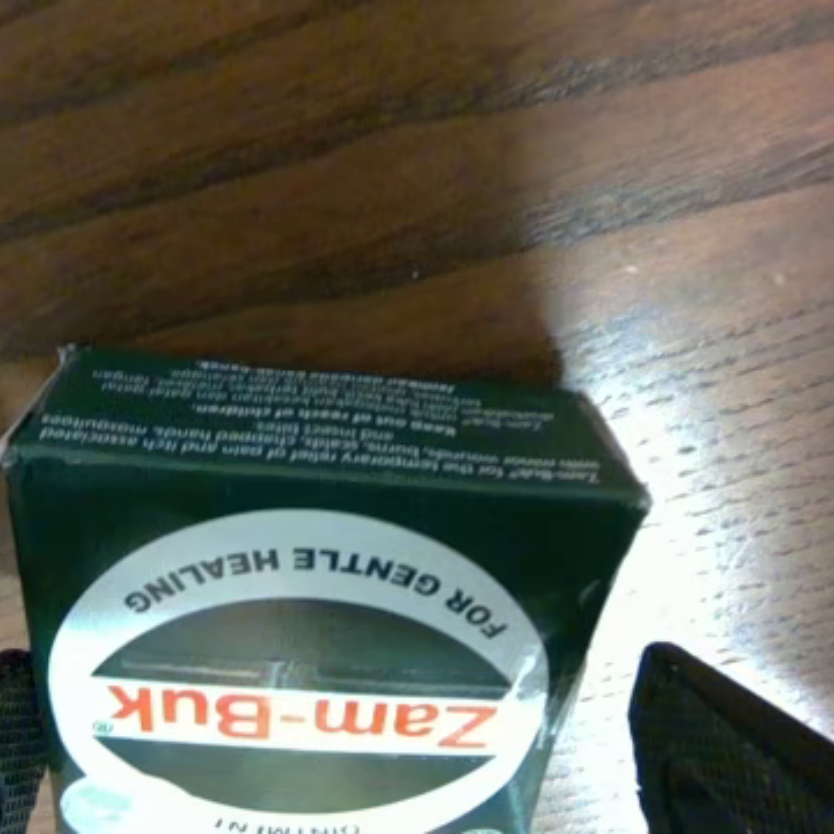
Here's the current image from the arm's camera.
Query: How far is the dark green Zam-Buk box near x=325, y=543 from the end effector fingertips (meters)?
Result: The gap is 0.031 m.
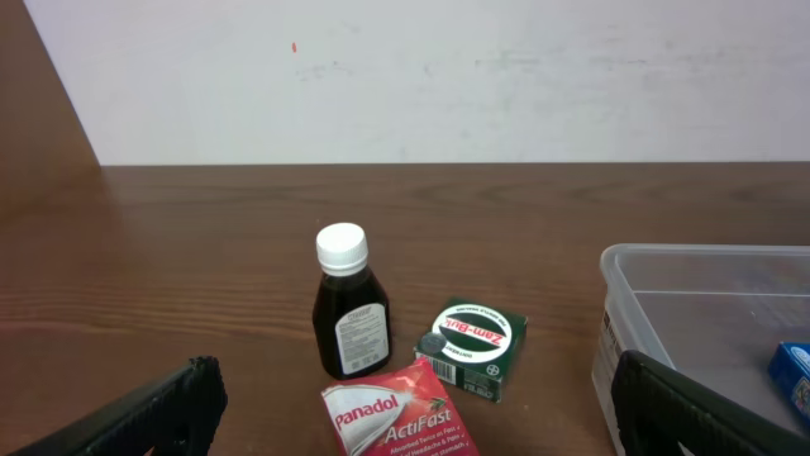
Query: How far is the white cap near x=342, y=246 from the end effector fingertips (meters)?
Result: The gap is 0.155 m.
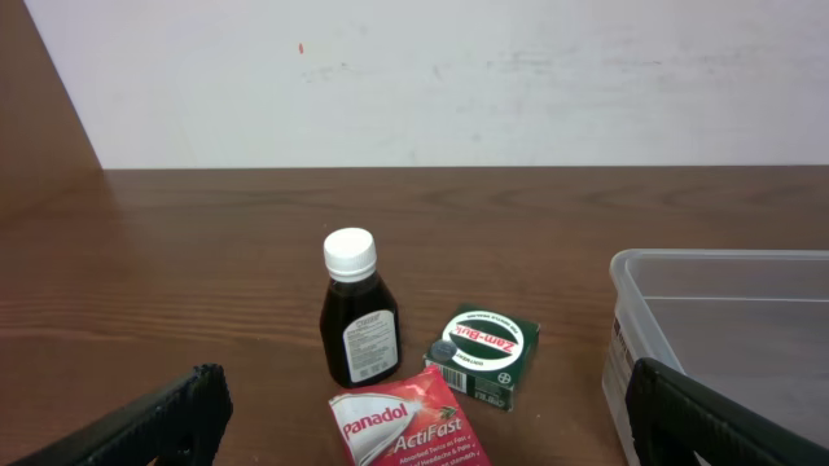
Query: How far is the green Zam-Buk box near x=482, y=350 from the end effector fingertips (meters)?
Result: The gap is 0.197 m.
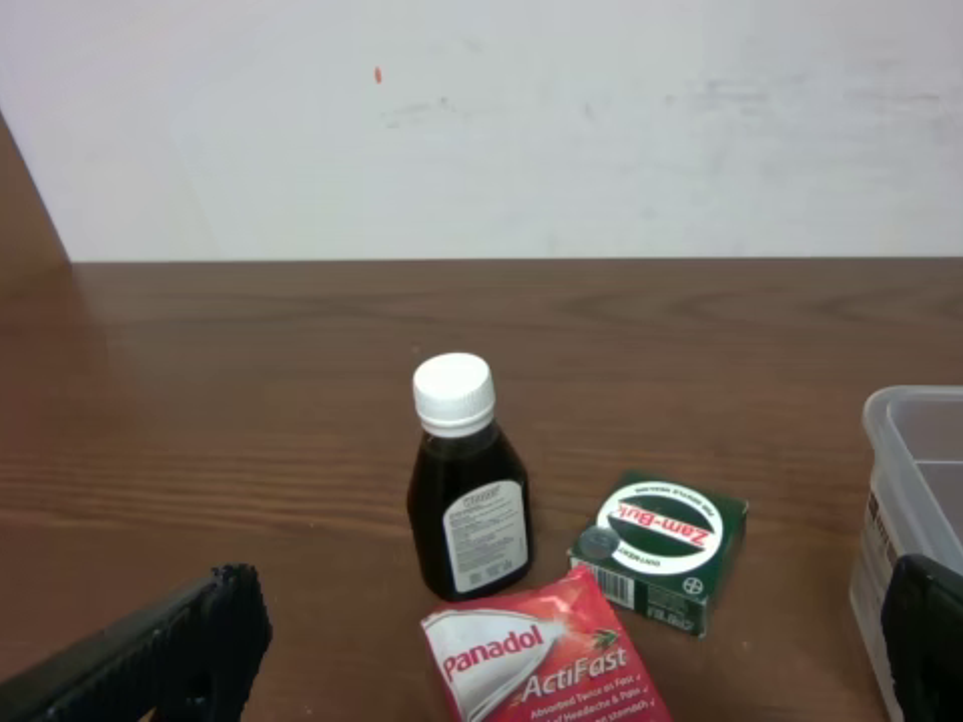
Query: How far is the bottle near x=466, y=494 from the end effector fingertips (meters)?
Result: The gap is 0.167 m.
